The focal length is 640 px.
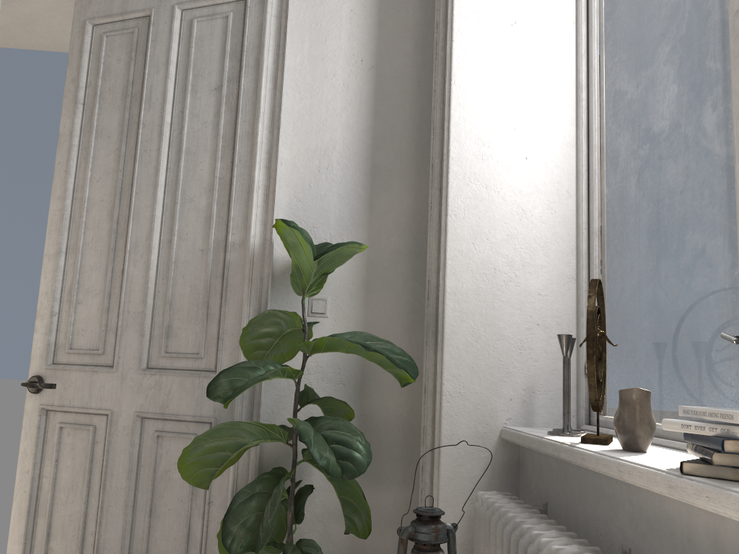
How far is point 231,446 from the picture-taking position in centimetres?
216

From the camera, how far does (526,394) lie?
2139mm

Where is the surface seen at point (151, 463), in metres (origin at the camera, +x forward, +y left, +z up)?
(2.52, 0.86, -0.71)

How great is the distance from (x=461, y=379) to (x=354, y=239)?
0.74 meters

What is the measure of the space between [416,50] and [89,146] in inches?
59.8

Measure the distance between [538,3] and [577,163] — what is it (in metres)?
0.62

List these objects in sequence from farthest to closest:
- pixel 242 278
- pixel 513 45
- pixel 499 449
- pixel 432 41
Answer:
pixel 432 41
pixel 242 278
pixel 513 45
pixel 499 449

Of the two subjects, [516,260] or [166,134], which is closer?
[516,260]

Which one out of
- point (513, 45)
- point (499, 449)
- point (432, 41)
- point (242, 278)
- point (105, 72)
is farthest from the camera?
point (105, 72)

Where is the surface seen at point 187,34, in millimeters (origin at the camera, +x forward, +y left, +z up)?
(2812, 798, 1088)

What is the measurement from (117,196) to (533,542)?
2209 millimetres

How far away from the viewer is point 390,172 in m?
2.60

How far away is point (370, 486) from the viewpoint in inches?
95.0

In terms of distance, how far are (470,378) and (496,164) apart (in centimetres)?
75

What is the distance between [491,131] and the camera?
2.27 m

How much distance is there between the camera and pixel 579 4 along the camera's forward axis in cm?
234

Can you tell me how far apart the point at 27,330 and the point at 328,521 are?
43162mm

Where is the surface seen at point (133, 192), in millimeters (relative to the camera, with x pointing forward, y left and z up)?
(2743, 1013, 384)

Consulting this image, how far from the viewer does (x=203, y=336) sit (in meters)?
2.54

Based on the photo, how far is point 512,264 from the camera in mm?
2201

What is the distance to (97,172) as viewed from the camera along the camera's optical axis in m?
2.86

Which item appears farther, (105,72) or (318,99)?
(105,72)

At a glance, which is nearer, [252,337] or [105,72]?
[252,337]
